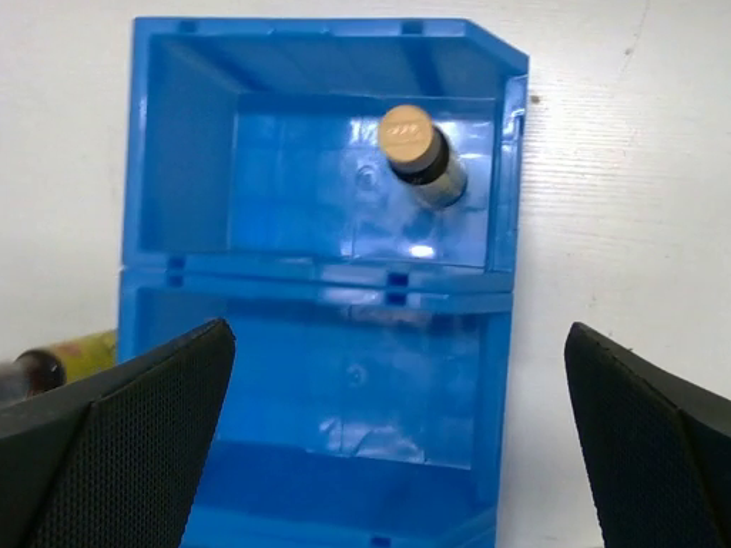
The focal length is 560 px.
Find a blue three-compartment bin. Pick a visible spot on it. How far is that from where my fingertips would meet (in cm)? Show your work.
Where the fingertips would meet: at (397, 335), depth ≈ 14.9 cm
Blue three-compartment bin: at (349, 491), depth ≈ 36.8 cm
Ahead = object depth − fingertip depth = 36.8 − 14.9 = 21.9 cm
Right of the fingertips ≈ -4.1 cm
Down from the fingertips ≈ 12.8 cm
Straight-line distance = √(ahead² + right² + down²) = √(21.9² + (-4.1)² + 12.8²) = 25.7 cm
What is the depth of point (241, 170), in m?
0.44
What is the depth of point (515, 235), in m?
0.36
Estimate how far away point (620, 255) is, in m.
0.40
